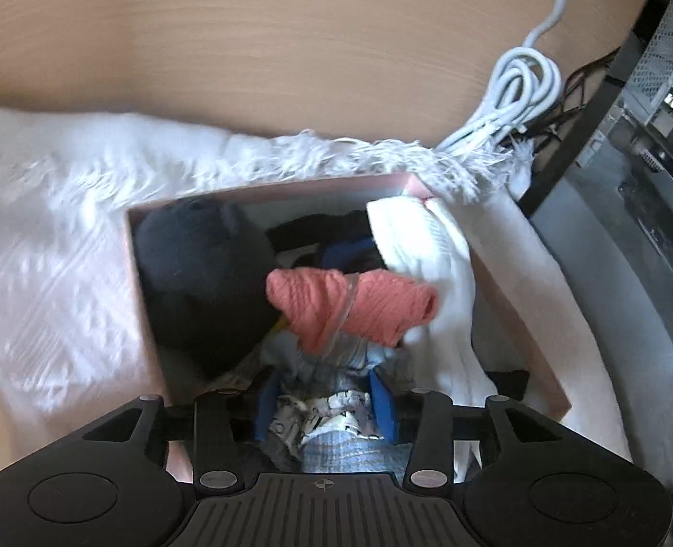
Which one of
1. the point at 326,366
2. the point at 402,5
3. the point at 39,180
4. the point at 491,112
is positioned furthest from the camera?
the point at 491,112

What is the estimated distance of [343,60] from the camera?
20.9 centimetres

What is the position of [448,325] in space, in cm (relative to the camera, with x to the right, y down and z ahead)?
(5.2, 2.4, 15.9)

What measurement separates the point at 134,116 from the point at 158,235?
0.100 m

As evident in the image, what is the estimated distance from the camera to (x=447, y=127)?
0.284 meters

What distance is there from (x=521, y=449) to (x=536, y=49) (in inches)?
12.46

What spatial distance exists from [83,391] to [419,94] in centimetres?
30.6

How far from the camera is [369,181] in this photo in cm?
21.8

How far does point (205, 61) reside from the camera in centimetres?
18.1

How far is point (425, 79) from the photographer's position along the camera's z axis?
238 mm

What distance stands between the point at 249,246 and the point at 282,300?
0.028 metres

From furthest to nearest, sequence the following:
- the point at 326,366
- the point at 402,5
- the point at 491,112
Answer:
the point at 491,112, the point at 402,5, the point at 326,366

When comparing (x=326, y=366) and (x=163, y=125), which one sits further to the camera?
(x=163, y=125)

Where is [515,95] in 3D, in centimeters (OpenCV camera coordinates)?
(14.6, -14.6, 23.9)

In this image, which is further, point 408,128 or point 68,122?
point 408,128

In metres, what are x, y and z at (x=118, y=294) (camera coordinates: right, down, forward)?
(-0.139, 0.012, 0.197)

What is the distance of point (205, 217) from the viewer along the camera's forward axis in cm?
15.0

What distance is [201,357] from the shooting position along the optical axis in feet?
0.466

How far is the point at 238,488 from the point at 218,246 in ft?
0.348

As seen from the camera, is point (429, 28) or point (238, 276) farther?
point (429, 28)

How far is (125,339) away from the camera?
185 millimetres

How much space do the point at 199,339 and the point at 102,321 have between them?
0.098m

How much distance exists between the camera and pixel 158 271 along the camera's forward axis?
0.135 meters
